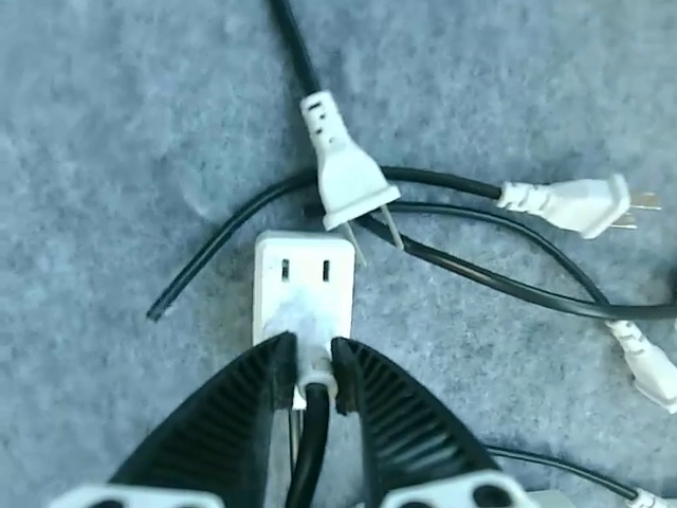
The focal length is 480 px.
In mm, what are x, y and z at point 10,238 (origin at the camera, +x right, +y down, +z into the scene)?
(-87, -4, 122)

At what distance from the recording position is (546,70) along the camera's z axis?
0.425 feet

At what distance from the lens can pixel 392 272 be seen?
0.138 meters

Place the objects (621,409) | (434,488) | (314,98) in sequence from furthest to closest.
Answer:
(621,409)
(314,98)
(434,488)

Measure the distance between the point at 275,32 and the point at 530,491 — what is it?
16.5 centimetres

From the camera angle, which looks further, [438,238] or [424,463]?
[438,238]

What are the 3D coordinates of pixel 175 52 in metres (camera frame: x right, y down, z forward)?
(-0.043, -0.049, 0.117)

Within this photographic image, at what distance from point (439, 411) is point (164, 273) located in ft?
0.265

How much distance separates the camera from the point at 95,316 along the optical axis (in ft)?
0.426

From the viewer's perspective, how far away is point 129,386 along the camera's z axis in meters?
0.136

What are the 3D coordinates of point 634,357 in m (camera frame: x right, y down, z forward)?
(0.091, 0.033, 0.153)

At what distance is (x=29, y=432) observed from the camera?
0.443ft

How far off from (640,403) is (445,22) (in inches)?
5.41

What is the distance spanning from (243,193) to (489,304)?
0.259 ft

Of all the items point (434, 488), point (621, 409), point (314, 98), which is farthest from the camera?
point (621, 409)

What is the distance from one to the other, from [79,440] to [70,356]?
1.05 inches

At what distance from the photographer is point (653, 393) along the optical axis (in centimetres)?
16.0

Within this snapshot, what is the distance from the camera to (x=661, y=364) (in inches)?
6.11

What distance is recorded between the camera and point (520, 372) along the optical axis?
5.97 inches

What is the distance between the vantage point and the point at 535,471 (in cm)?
16.2

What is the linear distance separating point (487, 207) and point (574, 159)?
28mm

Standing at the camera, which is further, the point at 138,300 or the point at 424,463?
the point at 138,300

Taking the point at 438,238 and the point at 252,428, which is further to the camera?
the point at 438,238
